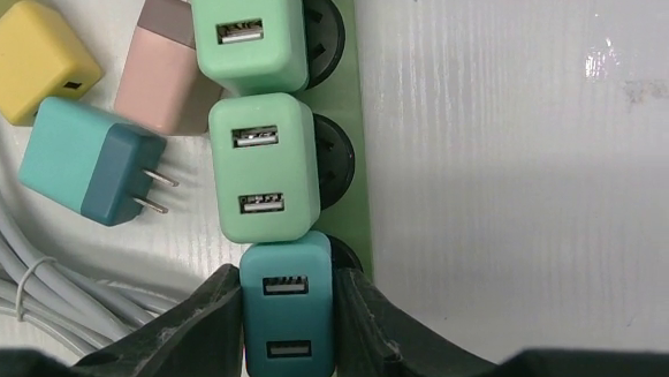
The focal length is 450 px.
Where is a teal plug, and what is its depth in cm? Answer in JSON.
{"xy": [287, 325], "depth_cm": 12.4}
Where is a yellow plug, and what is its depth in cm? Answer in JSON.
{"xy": [18, 48], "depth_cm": 17.4}
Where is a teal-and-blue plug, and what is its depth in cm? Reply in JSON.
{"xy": [92, 164], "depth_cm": 17.9}
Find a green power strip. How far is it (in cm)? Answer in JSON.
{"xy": [351, 99], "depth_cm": 16.4}
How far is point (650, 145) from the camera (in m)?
0.18
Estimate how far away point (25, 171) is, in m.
0.18
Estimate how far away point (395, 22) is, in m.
0.18
